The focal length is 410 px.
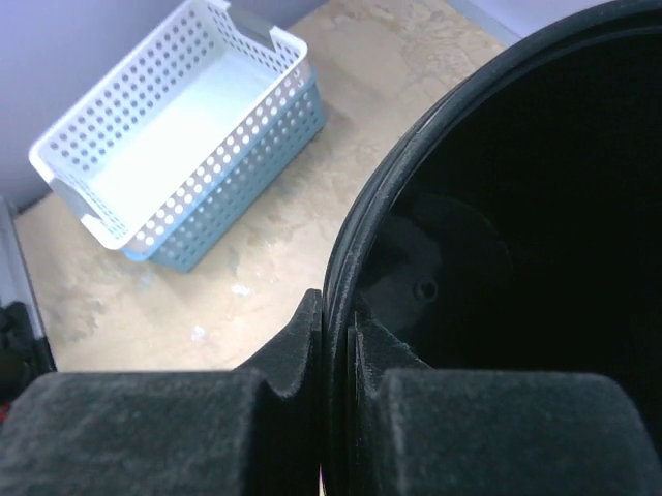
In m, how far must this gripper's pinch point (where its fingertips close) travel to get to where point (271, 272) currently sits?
0.340

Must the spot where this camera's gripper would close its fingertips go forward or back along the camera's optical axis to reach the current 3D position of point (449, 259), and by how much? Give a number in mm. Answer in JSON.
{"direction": "forward", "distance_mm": 50}

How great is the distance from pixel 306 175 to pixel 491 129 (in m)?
0.373

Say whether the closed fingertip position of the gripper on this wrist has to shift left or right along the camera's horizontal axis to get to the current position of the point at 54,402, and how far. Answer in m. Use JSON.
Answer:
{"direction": "left", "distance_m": 0.022}

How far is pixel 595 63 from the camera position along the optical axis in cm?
13.6

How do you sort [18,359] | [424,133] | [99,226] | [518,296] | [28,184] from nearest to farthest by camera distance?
[424,133] < [518,296] < [99,226] < [18,359] < [28,184]

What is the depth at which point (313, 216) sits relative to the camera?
49.4cm

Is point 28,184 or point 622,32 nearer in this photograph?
point 622,32

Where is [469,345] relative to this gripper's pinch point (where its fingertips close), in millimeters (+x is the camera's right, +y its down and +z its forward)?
(67, 30, 54)

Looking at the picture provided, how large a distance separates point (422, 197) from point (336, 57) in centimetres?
47.0

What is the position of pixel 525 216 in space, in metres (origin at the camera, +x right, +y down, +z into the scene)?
(0.092, -0.018, 0.199)

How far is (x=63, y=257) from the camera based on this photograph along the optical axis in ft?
1.842

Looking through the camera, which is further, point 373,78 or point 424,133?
point 373,78

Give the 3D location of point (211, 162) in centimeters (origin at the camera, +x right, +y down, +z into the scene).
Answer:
(-13.0, -9.4, 41.7)

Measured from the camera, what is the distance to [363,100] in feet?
1.769

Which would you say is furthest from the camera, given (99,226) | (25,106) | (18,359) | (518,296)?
(25,106)

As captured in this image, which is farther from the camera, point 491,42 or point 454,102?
point 491,42

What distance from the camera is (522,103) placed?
152mm

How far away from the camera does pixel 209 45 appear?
0.556m

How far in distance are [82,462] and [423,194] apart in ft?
0.557

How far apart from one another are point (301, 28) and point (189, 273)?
0.406 metres

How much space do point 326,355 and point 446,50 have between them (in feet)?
1.814

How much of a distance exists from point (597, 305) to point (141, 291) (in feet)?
1.616

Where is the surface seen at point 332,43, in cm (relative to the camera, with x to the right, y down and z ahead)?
(-0.8, -30.6, 58.8)

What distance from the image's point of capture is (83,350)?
502 millimetres

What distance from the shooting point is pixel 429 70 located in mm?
533

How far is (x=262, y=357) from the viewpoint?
86 mm
